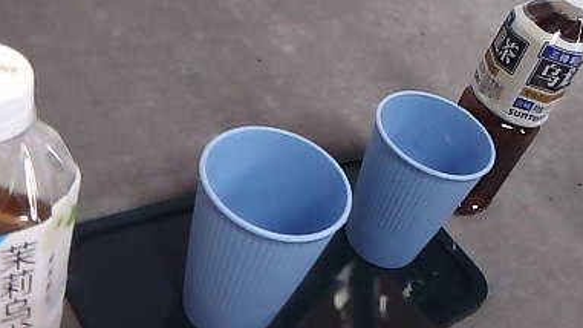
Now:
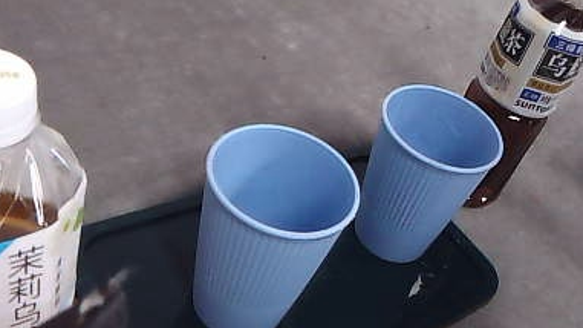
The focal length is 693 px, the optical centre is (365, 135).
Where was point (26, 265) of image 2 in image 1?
[18, 261]
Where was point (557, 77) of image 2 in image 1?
[550, 87]
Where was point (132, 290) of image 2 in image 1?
[122, 289]
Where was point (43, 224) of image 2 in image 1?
[36, 220]
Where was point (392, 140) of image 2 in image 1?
[385, 145]
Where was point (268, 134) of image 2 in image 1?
[262, 135]
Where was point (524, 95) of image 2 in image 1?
[517, 104]
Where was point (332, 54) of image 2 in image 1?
[328, 58]
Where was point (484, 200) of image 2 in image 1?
[475, 207]
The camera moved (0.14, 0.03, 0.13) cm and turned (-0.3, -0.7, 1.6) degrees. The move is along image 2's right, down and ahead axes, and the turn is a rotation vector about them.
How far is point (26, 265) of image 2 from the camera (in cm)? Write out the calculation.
Match in image 1: (18, 261)
Lens distortion: small
Corrected for the turn = (18, 261) rotated by (0.3, 0.7, -1.6) degrees = (32, 266)
Disparity in x = 32 - 26 = 6 px, too small to triangulate
Depth by eye ≈ 23.4 cm
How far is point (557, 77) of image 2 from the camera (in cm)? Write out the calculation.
Match in image 1: (550, 87)
Lens distortion: small
Corrected for the turn = (550, 87) rotated by (0.3, 0.7, -1.6) degrees = (558, 78)
Disparity in x = 558 - 557 = 1 px, too small to triangulate
Depth by eye ≈ 48.4 cm
